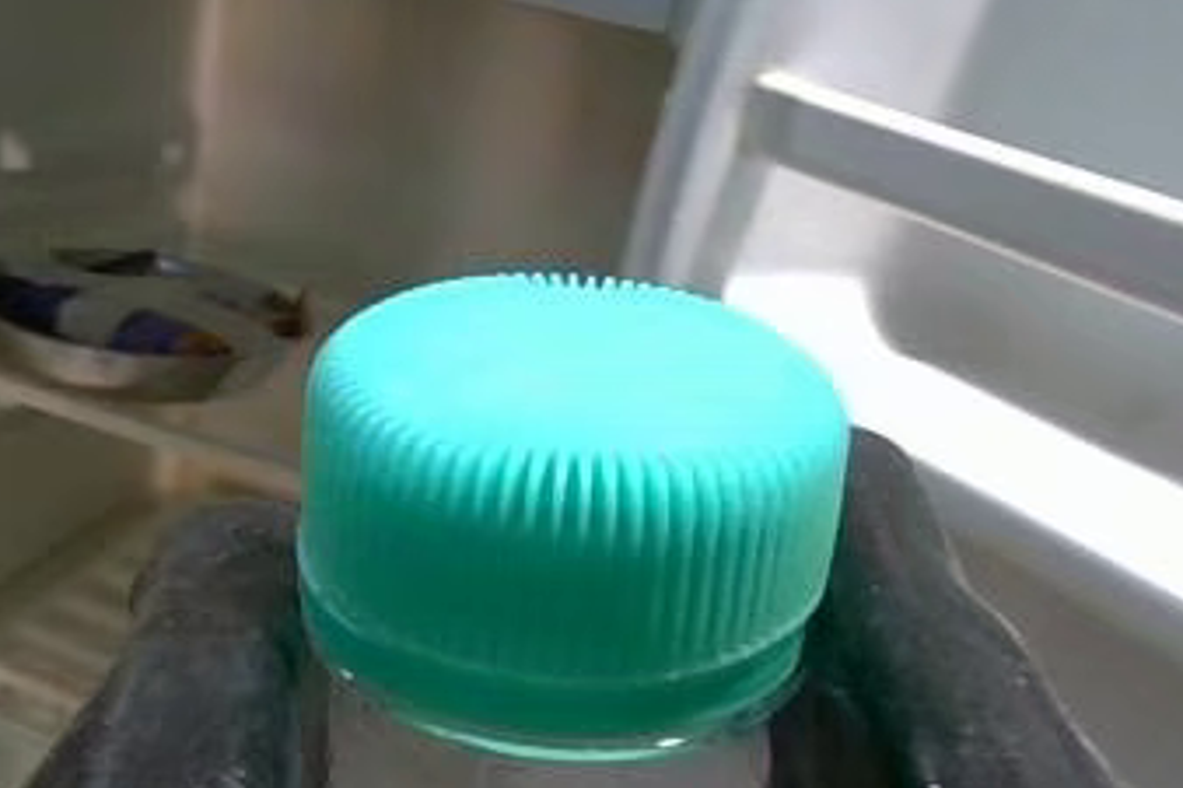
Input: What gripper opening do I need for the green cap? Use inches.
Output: Approx. 1.1 in.
